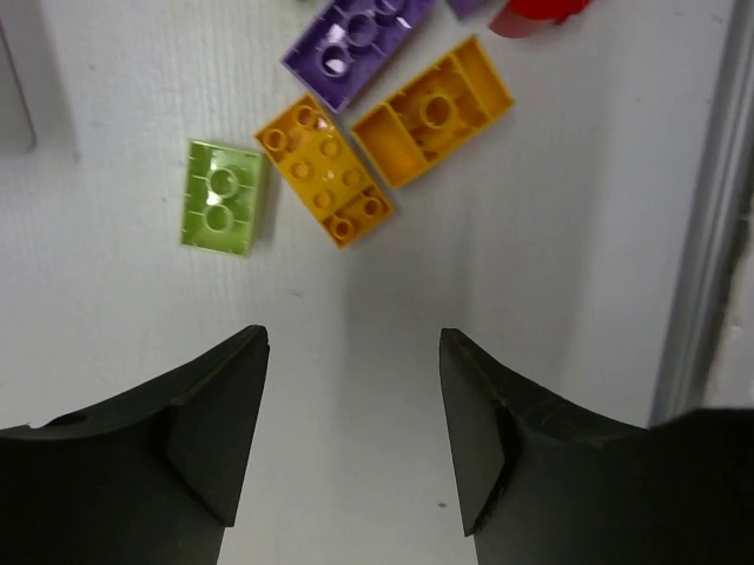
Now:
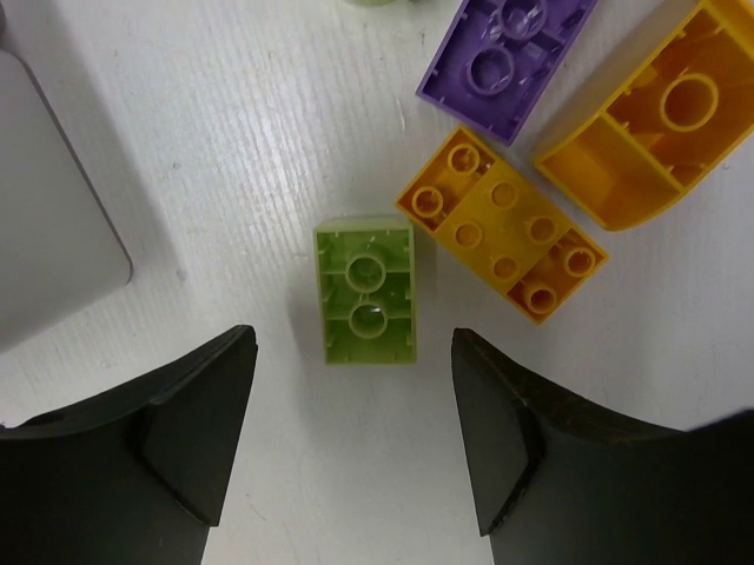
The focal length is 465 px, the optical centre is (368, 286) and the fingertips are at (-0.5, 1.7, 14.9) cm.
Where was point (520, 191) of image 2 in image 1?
[340, 148]
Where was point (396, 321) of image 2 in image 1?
[238, 224]
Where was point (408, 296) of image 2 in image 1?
[249, 206]
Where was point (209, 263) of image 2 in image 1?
[103, 152]
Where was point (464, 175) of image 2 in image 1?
[304, 128]
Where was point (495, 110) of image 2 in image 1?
[335, 89]
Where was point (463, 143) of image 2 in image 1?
[307, 105]
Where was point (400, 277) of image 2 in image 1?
[247, 191]
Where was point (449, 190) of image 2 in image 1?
[292, 135]
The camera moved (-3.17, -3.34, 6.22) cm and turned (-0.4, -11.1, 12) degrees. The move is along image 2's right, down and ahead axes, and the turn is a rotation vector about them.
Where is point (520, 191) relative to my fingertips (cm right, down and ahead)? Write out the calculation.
In image 1: (340, 148)
Lens distortion: small
With the camera's turn undone = (340, 148) rotated by (0.4, 11.1, -12) degrees = (401, 144)
Shift in x = 401 - 520 = -119 px
Pixels from centre = 401 - 368 = 33 px
Depth = (focal length × move right - pixels from centre × move ahead) / shift = (465 × (-3.17) - 33 × 6.22) / (-119) = (-1474.05 - 205.26) / (-119) = -1679.31 / (-119) = 14.1 cm
Right of the camera = (x - centre x) × depth / focal length = (520 - 368) × 14.1 / 465 = 4.6 cm
Down from the camera = (y - centre y) × depth / focal length = (191 - 286) × 14.1 / 465 = -2.9 cm
Offset = (right, down, depth) - fingertips = (4.6, -2.9, 14.1) - (-0.5, 1.7, 14.9) = (5.1, -4.6, -0.8) cm
Between the fingers? no
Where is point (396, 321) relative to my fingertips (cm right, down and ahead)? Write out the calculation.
In image 1: (238, 224)
Lens distortion: small
With the camera's turn undone = (238, 224) rotated by (0.4, 11.1, -12) degrees = (321, 241)
Shift in y = 241 - 321 = -80 px
Pixels from centre = 241 - 286 = -45 px
Depth = (focal length × move down - pixels from centre × move ahead) / shift = (465 × (-3.34) - (-45) × 6.22) / (-80) = (-1553.1 - (-279.9)) / (-80) = -1273.2 / (-80) = 15.9 cm
Right of the camera = (x - centre x) × depth / focal length = (396 - 368) × 15.9 / 465 = 1.0 cm
Down from the camera = (y - centre y) × depth / focal length = (321 - 286) × 15.9 / 465 = 1.2 cm
Offset = (right, down, depth) - fingertips = (1.0, 1.2, 15.9) - (-0.5, 1.7, 14.9) = (1.5, -0.5, 1.0) cm
Between the fingers? maybe
